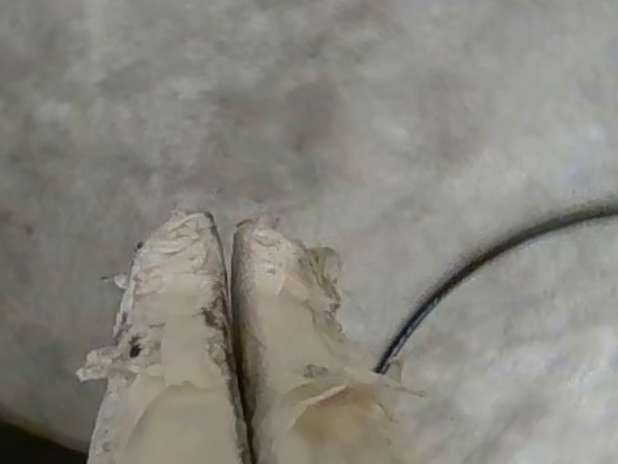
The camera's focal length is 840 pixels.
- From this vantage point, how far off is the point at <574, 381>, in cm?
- 51.1 cm or so.
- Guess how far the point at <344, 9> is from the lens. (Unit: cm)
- That's 43.6 cm.
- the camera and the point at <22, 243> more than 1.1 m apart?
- No.
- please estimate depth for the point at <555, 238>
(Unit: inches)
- Approximately 18.9 in.
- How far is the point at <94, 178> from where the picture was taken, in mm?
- Looks like 462 mm.
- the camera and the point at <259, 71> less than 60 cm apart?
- Yes.
